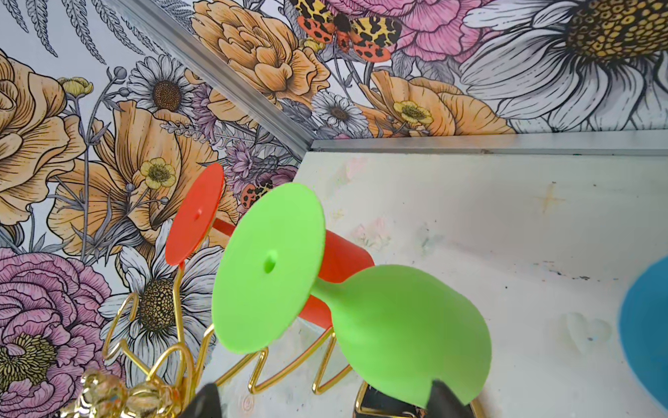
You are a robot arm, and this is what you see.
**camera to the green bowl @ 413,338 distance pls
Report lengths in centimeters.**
19 centimeters

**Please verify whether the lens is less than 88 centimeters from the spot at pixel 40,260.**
Yep

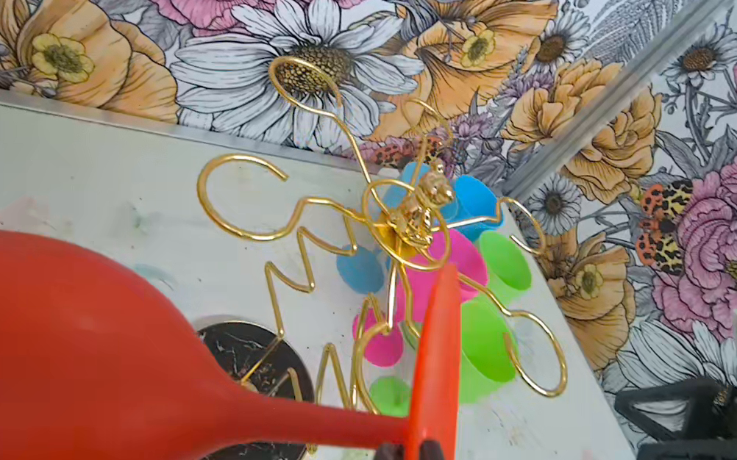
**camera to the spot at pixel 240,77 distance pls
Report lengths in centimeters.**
66 centimeters

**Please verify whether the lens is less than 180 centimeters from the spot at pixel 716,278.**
Yep

